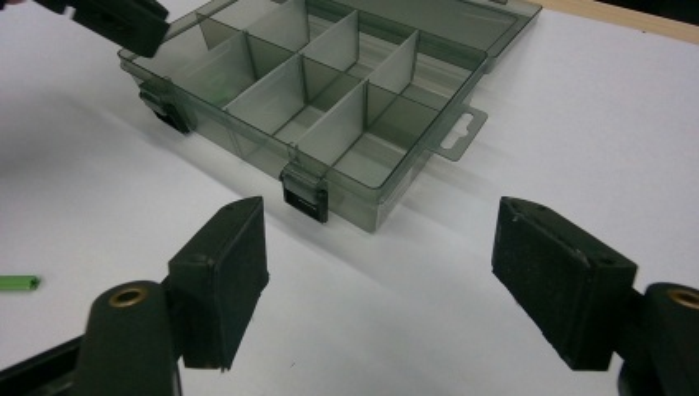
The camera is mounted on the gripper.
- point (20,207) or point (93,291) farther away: point (20,207)
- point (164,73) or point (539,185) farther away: point (164,73)
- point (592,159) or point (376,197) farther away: point (592,159)
